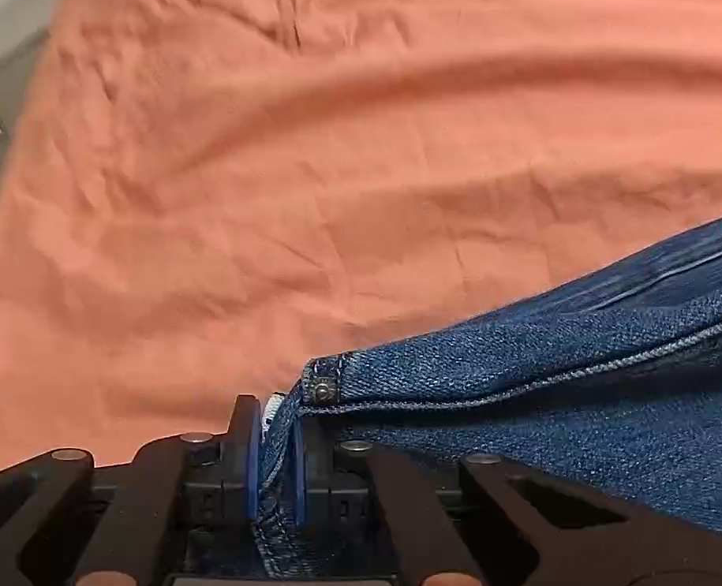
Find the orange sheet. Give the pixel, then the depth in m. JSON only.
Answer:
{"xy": [357, 102], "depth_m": 0.331}

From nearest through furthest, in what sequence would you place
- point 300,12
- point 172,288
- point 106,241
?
1. point 172,288
2. point 106,241
3. point 300,12

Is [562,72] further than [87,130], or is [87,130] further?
[87,130]

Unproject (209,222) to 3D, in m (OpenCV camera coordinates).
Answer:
(-0.083, -0.039, 0.317)

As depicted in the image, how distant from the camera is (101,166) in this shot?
16.11 inches

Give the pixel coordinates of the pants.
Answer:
(672,380)

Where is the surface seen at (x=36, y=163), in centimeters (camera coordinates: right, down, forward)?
(-27.3, -11.0, 43.7)

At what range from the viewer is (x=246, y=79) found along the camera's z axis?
1.185 feet

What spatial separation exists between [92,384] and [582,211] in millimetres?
262

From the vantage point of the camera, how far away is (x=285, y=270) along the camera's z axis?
11.22 inches

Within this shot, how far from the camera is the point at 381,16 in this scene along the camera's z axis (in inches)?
15.13

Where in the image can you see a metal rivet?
[323,394]

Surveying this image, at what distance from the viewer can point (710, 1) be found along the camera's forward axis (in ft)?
0.995

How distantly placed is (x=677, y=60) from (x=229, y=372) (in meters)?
0.295

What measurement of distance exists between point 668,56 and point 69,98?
0.498 meters

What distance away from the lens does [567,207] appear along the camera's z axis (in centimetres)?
26.3

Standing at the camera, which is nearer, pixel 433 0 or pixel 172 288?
pixel 172 288

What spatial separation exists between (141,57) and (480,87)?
0.317 meters

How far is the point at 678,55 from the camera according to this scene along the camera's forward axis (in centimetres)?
27.9

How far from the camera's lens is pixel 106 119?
1.443ft
